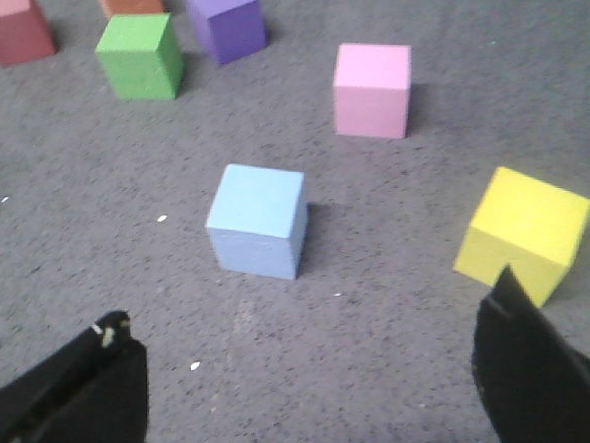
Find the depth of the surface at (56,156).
approx. 47.1 cm
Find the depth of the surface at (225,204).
approx. 35.1 cm
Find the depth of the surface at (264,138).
approx. 46.9 cm
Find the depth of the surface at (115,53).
approx. 46.5 cm
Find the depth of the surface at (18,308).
approx. 38.1 cm
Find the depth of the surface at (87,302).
approx. 38.1 cm
